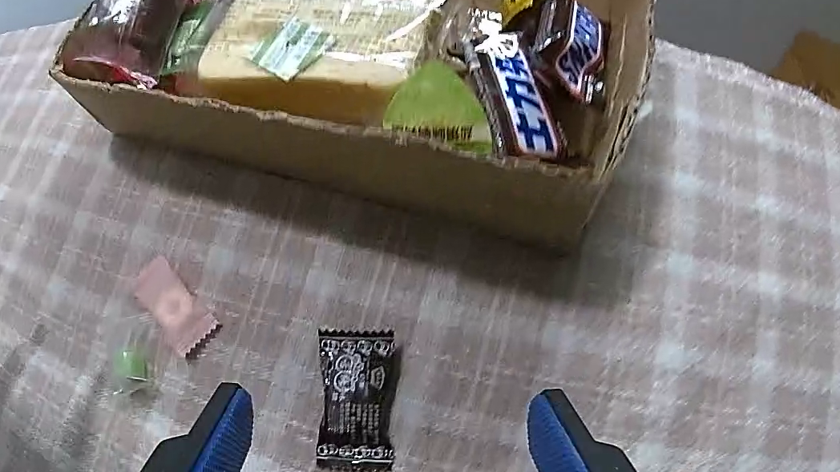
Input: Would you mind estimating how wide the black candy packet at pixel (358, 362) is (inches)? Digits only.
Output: 1.0
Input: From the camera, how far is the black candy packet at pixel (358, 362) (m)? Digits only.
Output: 0.177
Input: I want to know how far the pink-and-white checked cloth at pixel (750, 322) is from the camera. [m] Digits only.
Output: 0.163
